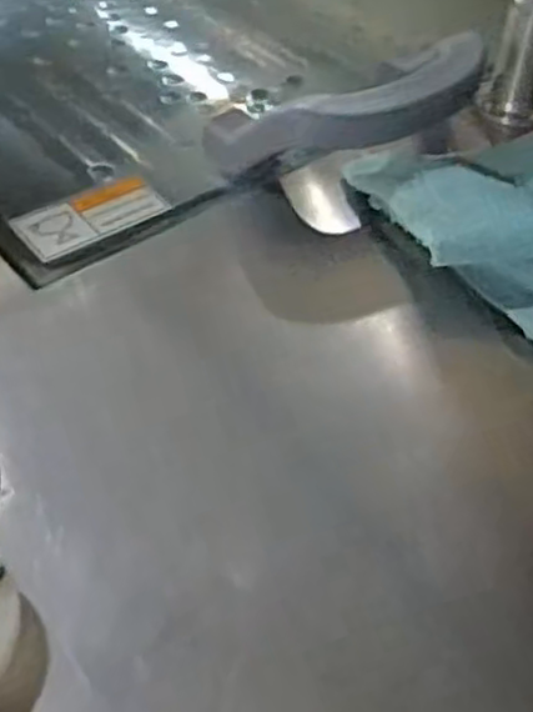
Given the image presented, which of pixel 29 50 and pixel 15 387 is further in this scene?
pixel 29 50

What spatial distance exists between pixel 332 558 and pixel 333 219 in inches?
11.04

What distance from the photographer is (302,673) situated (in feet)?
1.349

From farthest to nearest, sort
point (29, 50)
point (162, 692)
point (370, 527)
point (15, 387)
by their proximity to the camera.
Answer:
1. point (29, 50)
2. point (15, 387)
3. point (370, 527)
4. point (162, 692)

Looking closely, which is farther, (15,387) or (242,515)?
(15,387)

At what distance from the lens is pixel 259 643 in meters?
0.417

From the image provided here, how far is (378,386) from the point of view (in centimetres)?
49.9

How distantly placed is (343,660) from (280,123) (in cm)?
36.4

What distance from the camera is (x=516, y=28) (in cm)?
70.3

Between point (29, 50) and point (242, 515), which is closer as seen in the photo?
point (242, 515)

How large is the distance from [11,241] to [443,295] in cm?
29.1

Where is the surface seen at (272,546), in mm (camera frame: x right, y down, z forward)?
(3, 85, 444)

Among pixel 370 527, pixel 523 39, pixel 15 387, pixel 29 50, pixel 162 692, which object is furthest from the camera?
pixel 29 50

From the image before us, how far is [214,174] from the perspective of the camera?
663 mm

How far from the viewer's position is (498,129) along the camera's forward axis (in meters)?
0.749

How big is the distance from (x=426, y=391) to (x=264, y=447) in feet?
0.310

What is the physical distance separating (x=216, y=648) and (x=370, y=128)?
36.1 cm

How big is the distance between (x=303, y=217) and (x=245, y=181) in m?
0.053

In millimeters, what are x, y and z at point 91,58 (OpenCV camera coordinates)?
(-164, -277, 800)

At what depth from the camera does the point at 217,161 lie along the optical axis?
26.18 inches

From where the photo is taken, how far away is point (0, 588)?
1.350 ft

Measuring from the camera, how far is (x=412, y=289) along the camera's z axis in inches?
24.19

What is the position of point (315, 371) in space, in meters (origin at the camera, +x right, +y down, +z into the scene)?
(0.027, 0.006, 0.506)
